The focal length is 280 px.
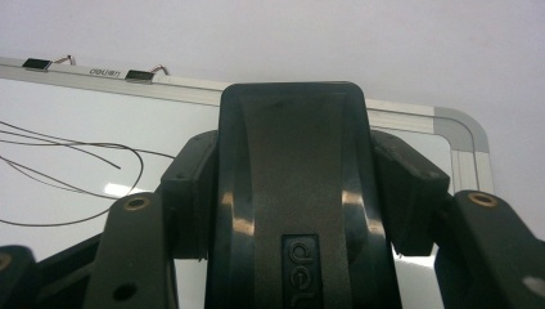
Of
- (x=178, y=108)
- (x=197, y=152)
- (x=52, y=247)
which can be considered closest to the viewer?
(x=197, y=152)

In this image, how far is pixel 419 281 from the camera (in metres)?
0.119

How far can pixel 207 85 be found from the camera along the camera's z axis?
6.77 inches

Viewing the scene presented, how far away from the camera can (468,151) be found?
141mm

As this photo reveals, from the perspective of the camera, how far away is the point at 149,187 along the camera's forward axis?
146 mm

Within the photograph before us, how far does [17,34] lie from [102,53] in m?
0.087

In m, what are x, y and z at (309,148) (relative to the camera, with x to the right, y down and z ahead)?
(0.011, -0.002, 0.083)

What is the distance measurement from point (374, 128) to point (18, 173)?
7.90 inches

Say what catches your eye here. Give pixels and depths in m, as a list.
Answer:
- eraser (292, 193): 0.077 m

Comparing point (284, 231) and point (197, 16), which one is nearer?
point (284, 231)

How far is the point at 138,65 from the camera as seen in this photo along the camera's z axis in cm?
20.2

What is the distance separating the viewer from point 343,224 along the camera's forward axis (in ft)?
0.239

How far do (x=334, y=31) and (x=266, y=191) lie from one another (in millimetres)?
169

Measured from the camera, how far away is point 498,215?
62mm

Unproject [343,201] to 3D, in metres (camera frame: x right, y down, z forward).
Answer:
(0.019, 0.013, 0.076)

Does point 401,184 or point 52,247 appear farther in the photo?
point 52,247

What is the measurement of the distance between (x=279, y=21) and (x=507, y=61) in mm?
157

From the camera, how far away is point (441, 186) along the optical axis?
0.067 metres
